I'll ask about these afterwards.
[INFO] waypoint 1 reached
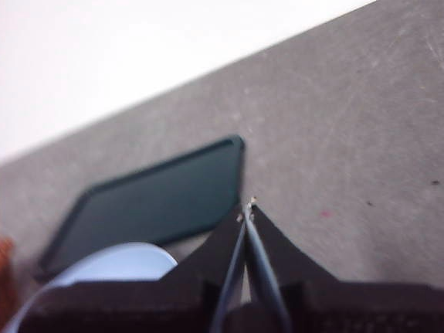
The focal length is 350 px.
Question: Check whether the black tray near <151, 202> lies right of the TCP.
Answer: No

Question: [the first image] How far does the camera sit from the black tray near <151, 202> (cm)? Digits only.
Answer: 41.8

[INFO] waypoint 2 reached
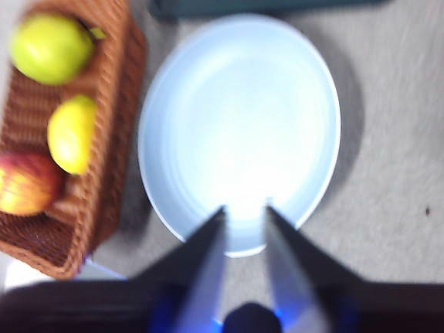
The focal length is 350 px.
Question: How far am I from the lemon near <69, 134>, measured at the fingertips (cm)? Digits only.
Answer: 28.6

